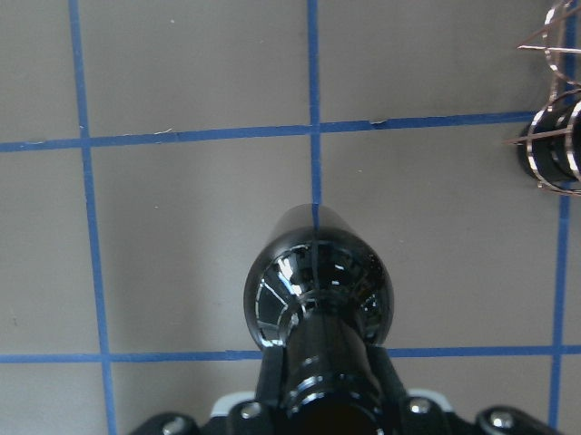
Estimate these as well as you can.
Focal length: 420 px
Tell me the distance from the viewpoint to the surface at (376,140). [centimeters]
41.8 cm or so.

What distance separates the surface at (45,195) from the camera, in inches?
Around 17.8 in.

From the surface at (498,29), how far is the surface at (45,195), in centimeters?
Roughly 49.1 cm in a straight line.

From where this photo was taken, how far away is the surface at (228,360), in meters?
0.460 m or so.

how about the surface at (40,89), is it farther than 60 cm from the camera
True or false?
false

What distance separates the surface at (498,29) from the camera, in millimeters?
Estimated at 397 mm.

